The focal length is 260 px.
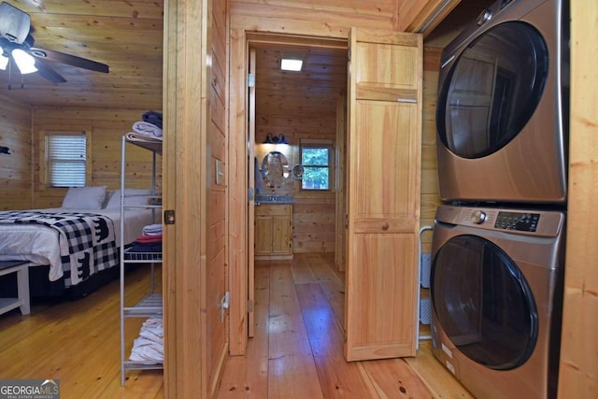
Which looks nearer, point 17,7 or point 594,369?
point 594,369

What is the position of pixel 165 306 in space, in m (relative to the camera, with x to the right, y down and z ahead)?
(-0.57, 0.46, 1.11)

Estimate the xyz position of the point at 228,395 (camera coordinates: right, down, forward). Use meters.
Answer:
(-0.36, 0.99, 1.30)

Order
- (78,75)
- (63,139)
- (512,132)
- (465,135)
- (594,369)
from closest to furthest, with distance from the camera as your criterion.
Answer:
(594,369)
(512,132)
(465,135)
(78,75)
(63,139)

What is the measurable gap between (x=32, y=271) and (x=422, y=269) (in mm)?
3205

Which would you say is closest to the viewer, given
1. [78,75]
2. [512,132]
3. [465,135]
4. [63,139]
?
[512,132]

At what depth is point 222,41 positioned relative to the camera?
58.6 inches

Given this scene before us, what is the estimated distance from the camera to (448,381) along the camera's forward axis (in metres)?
1.41

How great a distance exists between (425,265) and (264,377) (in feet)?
3.91

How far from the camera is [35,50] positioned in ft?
6.98

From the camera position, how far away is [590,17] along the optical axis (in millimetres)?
704

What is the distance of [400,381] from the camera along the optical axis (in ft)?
4.64

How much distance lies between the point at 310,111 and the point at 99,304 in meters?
3.72

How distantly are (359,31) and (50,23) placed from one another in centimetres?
295

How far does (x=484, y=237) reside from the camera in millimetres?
1170

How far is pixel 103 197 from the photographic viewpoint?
396 cm

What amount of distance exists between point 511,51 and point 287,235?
3.52m

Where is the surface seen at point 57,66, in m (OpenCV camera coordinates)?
(-2.93, -1.61, 3.13)

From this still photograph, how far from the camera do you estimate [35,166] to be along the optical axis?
4.48 metres

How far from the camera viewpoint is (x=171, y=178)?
1.08 meters

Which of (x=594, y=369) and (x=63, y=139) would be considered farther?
(x=63, y=139)

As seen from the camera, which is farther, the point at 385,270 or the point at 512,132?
the point at 385,270

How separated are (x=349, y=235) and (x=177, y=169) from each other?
1.02 m
